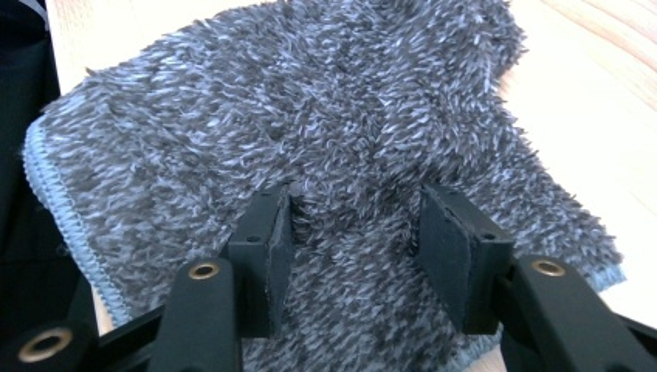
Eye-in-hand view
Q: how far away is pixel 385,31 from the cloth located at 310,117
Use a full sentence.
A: The straight-line distance between the cloth located at 310,117 and pixel 385,31 is 0.057m.
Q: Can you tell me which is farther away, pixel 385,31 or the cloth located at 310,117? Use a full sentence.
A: Of pixel 385,31 and the cloth located at 310,117, the one farther from the camera is pixel 385,31.
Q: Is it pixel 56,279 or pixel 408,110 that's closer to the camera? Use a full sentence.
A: Pixel 56,279 and pixel 408,110 differ in depth, and the closer of them is pixel 408,110.
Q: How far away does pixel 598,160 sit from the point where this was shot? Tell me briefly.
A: In this image, the depth of pixel 598,160 is roughly 0.121m.
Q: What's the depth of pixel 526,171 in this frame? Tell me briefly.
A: In camera coordinates, pixel 526,171 has a depth of 0.103m.
